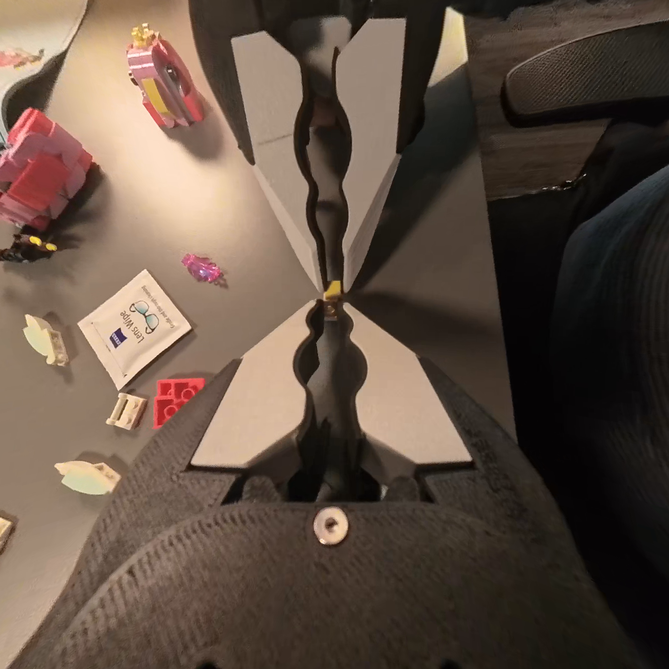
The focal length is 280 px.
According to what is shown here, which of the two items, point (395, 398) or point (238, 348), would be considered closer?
point (395, 398)

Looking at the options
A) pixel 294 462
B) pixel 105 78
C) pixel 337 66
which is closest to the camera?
pixel 294 462

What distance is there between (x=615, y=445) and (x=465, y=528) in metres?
0.190

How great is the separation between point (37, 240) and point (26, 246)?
0.015 metres

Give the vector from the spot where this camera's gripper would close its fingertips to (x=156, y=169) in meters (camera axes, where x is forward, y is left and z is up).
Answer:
(0.045, 0.125, 0.101)

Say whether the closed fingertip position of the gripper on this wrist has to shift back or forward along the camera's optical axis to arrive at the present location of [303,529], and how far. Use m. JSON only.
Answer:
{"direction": "back", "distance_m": 0.103}

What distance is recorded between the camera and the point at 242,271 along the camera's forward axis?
0.168 m

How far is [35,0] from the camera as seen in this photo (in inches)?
10.81

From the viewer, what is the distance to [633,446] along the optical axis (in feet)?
0.524

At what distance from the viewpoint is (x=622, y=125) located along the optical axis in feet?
0.824

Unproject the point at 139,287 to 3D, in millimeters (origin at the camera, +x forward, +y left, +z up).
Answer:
(169, 118, 28)

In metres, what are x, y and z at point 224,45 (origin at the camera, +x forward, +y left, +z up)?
(0.104, 0.041, 0.107)

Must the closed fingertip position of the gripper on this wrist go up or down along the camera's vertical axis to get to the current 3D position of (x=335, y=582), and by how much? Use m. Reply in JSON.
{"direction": "down", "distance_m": 0.054}

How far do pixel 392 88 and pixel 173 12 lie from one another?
28.8cm

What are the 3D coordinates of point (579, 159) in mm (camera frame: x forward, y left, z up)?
(929, -811, 579)

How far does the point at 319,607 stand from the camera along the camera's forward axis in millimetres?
41

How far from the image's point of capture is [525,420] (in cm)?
21.5

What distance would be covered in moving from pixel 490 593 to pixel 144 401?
0.535 feet

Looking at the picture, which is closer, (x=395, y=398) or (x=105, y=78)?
(x=395, y=398)

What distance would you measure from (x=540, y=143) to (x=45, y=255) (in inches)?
52.56

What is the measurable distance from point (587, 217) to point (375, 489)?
0.892 ft

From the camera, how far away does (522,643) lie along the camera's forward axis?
0.038m

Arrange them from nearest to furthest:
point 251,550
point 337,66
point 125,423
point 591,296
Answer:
point 251,550 < point 337,66 < point 125,423 < point 591,296

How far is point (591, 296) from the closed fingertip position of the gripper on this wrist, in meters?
0.176

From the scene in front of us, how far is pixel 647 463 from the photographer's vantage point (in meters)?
0.154

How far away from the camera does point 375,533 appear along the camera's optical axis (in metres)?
0.049

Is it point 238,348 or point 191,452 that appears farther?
point 238,348
